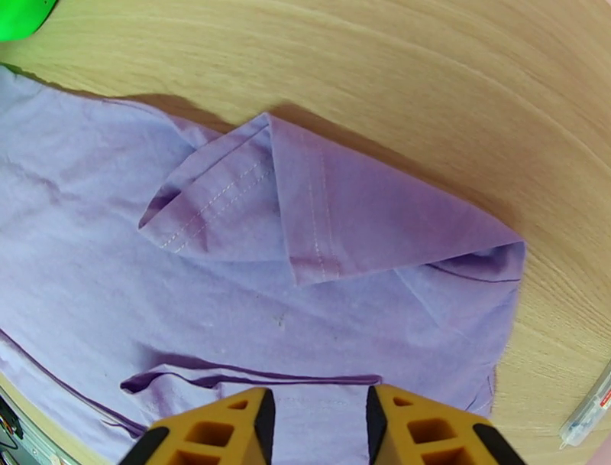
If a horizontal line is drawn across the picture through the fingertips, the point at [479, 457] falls below it.
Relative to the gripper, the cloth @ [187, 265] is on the left.
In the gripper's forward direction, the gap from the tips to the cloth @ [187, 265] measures 3 inches.
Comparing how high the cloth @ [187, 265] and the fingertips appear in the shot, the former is higher.
